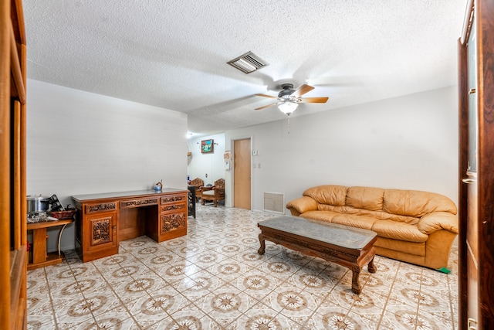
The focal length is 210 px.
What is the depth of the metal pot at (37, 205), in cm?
263.4
